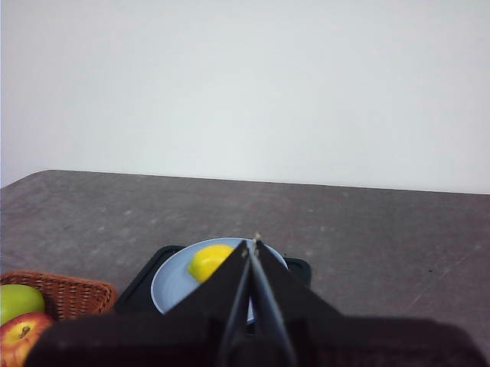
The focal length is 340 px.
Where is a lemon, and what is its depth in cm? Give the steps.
Position in the image: (207, 260)
Edges: (193, 275), (221, 244)
Span in pixels = sqrt((221 - 193)**2 + (275 - 244)**2) = 42 px
Actual span ~ 6.0 cm
Depth = focal length * actual span / span in pixels = 340 * 6.0 / 42 = 48.6 cm
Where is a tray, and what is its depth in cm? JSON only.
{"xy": [135, 300], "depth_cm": 50.6}
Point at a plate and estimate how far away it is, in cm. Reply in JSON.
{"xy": [172, 283], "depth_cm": 51.6}
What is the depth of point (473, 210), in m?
0.68
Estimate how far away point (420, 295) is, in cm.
48.5
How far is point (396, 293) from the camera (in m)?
0.49
